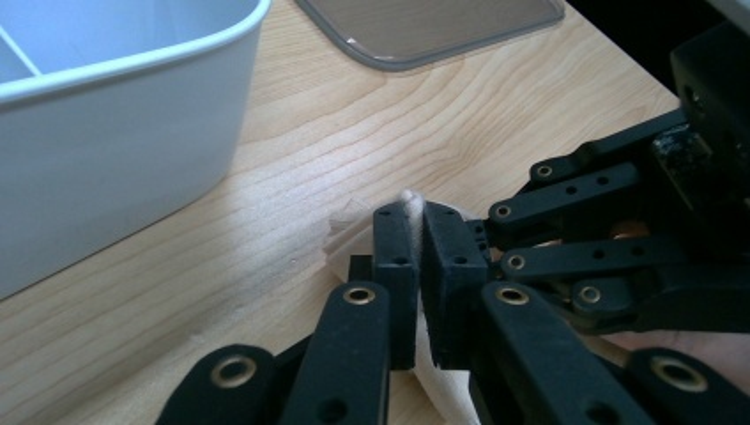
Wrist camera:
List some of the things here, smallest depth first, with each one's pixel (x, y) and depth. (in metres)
- light blue plastic container: [115, 115], 0.083 m
- translucent grey plastic lid: [381, 34], 0.252 m

